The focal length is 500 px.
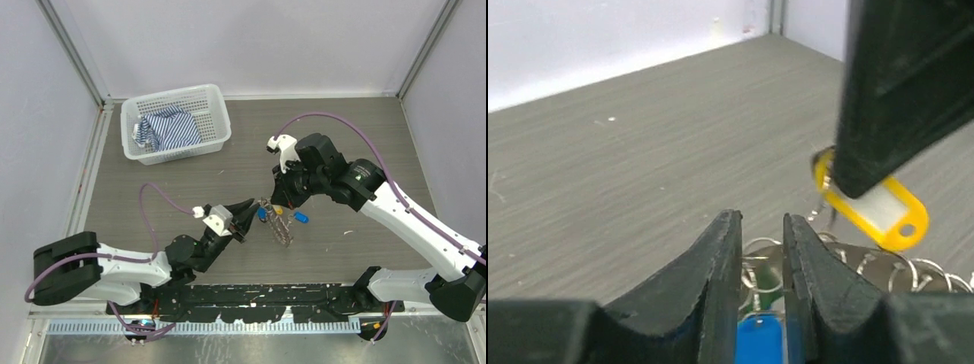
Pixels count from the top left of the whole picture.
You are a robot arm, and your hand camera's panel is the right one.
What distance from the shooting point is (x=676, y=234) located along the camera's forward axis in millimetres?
473

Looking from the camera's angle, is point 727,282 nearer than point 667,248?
Yes

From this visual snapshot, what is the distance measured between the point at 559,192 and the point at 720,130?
206 mm

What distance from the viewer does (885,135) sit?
0.15m

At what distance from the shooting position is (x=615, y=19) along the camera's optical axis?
73.3 centimetres

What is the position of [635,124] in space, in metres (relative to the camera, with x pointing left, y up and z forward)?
(0.118, 0.073, 0.634)

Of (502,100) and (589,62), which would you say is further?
(589,62)

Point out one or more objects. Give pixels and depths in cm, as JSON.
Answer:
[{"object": "yellow tag", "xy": [880, 208], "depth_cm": 17.2}]

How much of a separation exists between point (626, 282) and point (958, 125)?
333mm

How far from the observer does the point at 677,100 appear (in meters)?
0.69

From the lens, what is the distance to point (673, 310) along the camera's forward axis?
78mm

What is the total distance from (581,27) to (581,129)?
17.6cm

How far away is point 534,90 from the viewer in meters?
0.69

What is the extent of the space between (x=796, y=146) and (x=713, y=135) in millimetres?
104

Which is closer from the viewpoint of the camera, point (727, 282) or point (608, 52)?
point (727, 282)

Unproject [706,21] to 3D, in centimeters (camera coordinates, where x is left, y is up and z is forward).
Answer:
(4.0, 27.3, 83.9)

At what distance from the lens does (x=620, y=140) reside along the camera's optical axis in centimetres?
60.0

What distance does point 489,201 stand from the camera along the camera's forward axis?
508 mm
